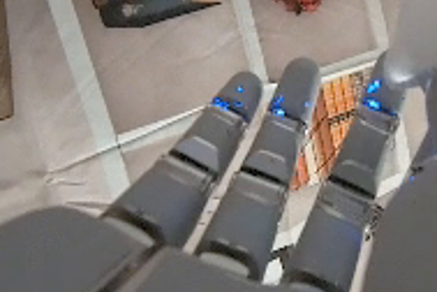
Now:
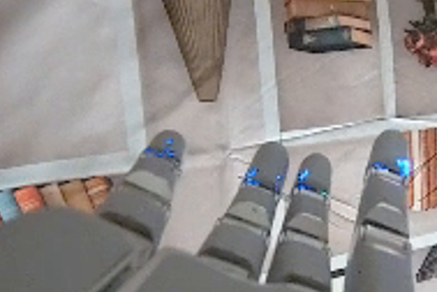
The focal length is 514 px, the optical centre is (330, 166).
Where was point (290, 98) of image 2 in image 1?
[120, 90]
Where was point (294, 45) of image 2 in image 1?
[111, 21]
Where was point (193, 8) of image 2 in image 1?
out of view
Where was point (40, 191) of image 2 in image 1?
out of view
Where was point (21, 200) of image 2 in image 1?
out of view
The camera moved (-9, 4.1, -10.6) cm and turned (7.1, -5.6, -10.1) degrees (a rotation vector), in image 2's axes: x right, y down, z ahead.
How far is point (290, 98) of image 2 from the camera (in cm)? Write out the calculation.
In image 1: (120, 90)
Lens distortion: small, but non-square pixels can throw off triangulation
Depth ≈ 60.3 cm
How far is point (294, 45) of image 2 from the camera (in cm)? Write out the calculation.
In image 1: (111, 21)
Lens distortion: small, but non-square pixels can throw off triangulation
Depth ≈ 59.9 cm
